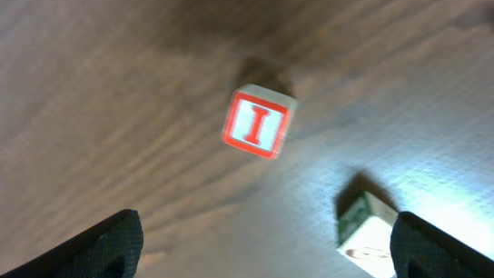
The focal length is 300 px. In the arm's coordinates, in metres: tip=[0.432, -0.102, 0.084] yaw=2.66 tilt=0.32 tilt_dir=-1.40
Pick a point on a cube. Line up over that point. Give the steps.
Cube: pixel (260, 113)
Spot straight below the gripper: (291, 145)
Offset right in the picture ≈ -0.013 m
Offset up in the picture ≈ 0.026 m
Picture right, in the arm's axes = (cos(yaw), sin(yaw)) = (cos(2.66), sin(2.66)) = (-0.886, 0.463)
Picture up, in the arm's axes = (-sin(yaw), cos(yaw)) = (-0.463, -0.886)
Move = offset right × picture right + offset up × picture up = -0.013 × (-0.886, 0.463) + 0.026 × (-0.463, -0.886) = (-0.001, -0.029) m
New position = tip + move = (0.432, -0.102) + (-0.001, -0.029) = (0.431, -0.131) m
Distance to move = √((-0.001)² + (-0.029)²) = 0.029 m
Lined up before the move (within 0.02 m)? 0.029 ≥ 0.02, so no
